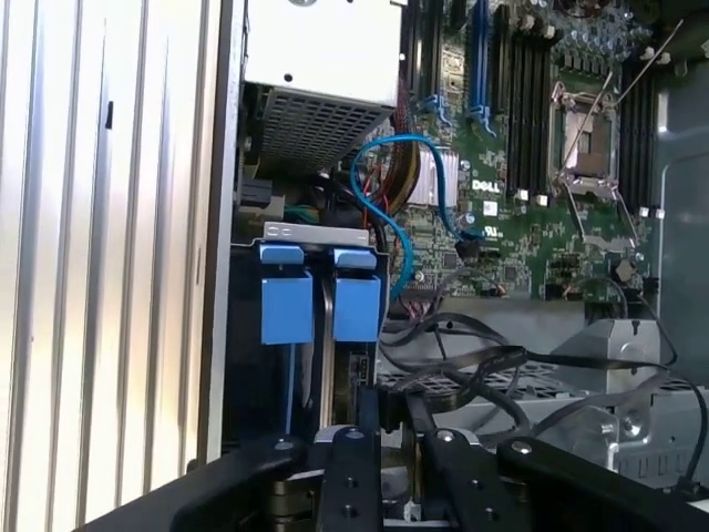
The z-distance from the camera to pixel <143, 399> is 304 mm.
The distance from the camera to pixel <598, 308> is 409 mm.
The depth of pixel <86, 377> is 292 mm.
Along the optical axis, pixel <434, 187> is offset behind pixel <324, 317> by 159 mm.
